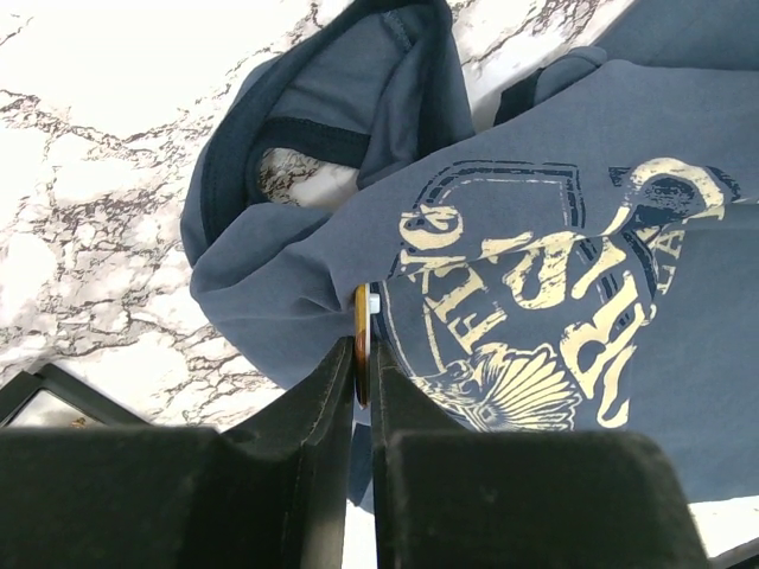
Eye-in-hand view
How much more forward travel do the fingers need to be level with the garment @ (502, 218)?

25 mm from the fingertips.

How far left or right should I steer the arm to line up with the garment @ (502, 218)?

Probably 43 mm right.

